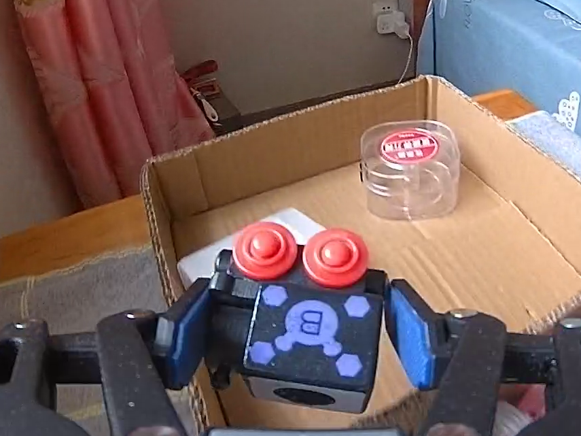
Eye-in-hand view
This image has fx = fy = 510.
Vertical direction in the photo, the white plastic container at (408, 159) to the cardboard box at (529, 248): down.
The cardboard box at (529, 248), compared to the white plastic container at (408, 159), appears on the right side in the image.
